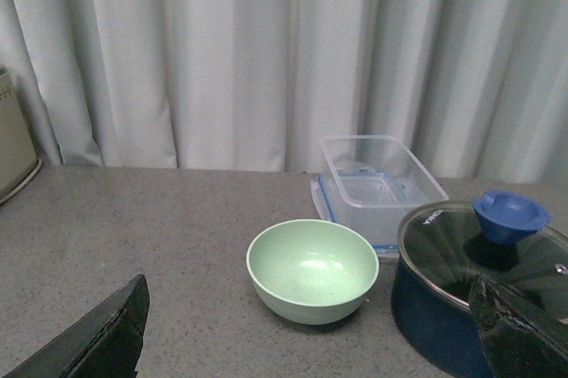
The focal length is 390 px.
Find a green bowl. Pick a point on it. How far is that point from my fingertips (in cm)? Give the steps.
Where the fingertips would meet: pixel (300, 284), depth ~ 10.0 cm
Green bowl: pixel (313, 267), depth ~ 45.4 cm
Ahead = object depth - fingertip depth = 45.4 - 10.0 = 35.4 cm
Right of the fingertips ~ 4.3 cm
Down from the fingertips ~ 6.0 cm
Straight-line distance = sqrt(ahead**2 + right**2 + down**2) = sqrt(35.4**2 + 4.3**2 + 6.0**2) = 36.2 cm
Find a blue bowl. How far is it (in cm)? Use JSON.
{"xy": [509, 216], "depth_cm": 33.1}
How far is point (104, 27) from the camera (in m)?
0.553
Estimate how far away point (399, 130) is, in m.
0.663
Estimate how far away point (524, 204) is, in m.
0.340
